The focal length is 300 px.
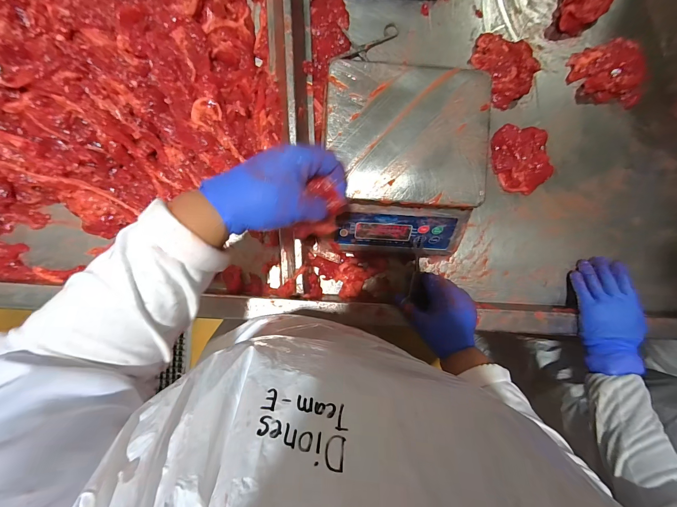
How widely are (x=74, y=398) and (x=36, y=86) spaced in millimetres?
478

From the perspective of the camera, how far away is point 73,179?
0.48m

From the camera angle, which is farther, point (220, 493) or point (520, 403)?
point (520, 403)

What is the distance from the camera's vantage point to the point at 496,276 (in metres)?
0.54

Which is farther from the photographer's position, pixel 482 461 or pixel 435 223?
pixel 435 223

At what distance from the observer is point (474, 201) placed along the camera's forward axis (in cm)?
41.4

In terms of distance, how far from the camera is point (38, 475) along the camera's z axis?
0.520ft

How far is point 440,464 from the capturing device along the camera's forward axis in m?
0.18

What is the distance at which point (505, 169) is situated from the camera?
1.744ft

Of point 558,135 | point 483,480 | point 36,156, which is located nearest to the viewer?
point 483,480

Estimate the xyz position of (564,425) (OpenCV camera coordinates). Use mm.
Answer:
(436, 333, 584)

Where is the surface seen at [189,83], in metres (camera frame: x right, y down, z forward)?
(-0.227, -0.260, 0.462)

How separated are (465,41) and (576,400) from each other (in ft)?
2.34

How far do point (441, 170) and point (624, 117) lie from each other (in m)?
0.45

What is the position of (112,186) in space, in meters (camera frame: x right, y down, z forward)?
(-0.374, -0.110, 0.500)

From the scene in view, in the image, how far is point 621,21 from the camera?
1.861ft

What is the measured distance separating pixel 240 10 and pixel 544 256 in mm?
679

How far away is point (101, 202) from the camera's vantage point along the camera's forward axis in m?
0.48

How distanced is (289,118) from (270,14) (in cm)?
19.8

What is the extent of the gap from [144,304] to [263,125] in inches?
13.72

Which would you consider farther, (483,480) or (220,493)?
(483,480)

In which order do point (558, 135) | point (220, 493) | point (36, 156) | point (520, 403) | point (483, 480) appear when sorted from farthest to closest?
point (558, 135), point (36, 156), point (520, 403), point (483, 480), point (220, 493)

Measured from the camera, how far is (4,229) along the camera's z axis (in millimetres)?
501
